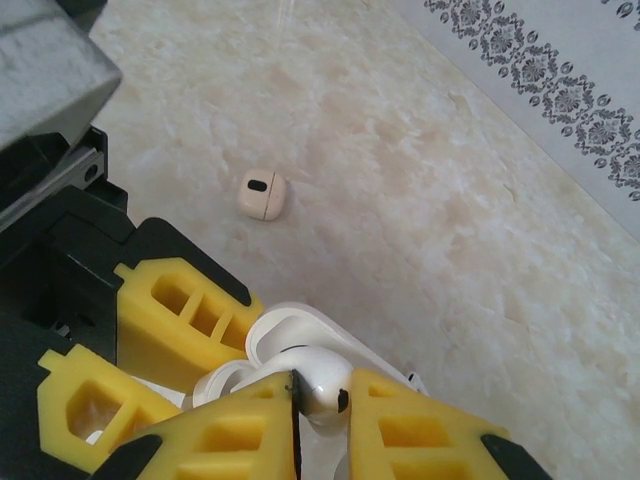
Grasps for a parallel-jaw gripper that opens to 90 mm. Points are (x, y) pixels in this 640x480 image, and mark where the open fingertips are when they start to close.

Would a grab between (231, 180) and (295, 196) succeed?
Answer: Yes

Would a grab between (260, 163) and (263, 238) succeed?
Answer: Yes

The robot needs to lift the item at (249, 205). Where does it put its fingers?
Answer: [[229, 189], [292, 208]]

